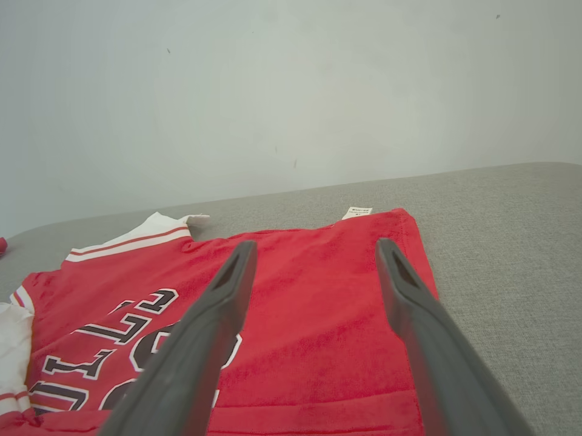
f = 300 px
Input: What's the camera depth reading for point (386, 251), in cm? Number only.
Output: 9.9
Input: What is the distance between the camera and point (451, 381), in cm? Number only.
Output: 5.6
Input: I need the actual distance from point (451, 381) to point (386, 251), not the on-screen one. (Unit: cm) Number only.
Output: 4.9
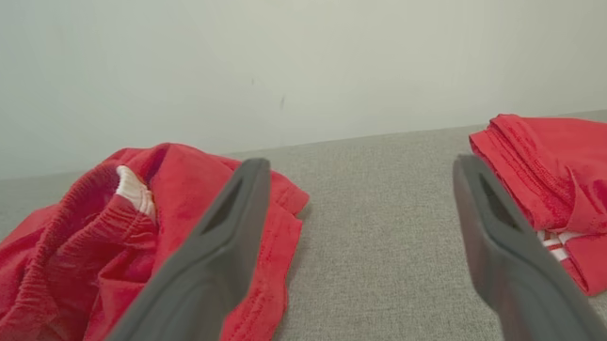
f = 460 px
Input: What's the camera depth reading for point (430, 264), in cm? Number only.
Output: 27.5
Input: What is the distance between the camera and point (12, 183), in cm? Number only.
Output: 52.5
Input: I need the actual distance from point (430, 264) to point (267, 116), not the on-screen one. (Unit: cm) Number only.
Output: 42.0
